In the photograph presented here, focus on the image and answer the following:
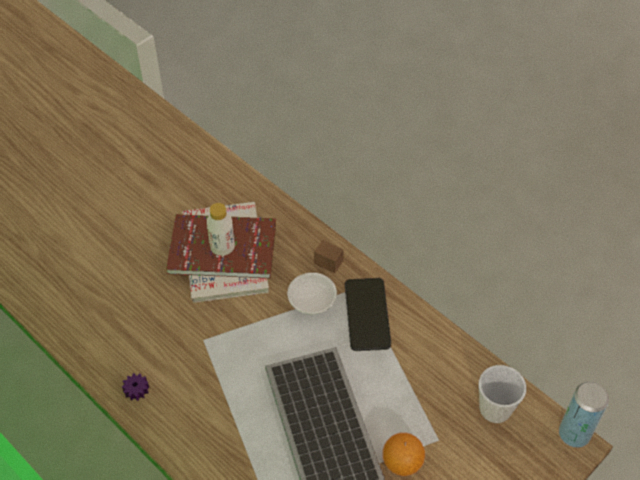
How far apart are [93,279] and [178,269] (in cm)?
16.3

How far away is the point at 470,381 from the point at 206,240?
21.64 inches

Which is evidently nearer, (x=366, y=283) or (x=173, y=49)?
(x=366, y=283)

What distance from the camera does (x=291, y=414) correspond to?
64.99 inches

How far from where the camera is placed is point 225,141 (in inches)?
130.96

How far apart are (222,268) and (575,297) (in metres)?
1.478

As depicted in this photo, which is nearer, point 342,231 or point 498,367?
point 498,367

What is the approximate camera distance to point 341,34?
364.9 cm

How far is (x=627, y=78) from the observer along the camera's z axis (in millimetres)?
3514

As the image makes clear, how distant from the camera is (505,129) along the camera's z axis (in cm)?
336.3

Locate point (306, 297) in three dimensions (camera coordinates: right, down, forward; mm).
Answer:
(-25, 105, 1807)

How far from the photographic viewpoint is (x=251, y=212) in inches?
75.29

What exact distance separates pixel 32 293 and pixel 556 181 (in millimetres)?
1935

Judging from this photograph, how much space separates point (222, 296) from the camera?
1808 millimetres

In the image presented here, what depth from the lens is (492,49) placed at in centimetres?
360.3

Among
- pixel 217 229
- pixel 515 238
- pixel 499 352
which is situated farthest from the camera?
pixel 515 238

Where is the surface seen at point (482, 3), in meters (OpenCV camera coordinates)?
(0.615, -0.895, 3.757)

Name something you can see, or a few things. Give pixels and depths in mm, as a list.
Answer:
- bowl (312, 293): 1813 mm
- block (328, 256): 1821 mm
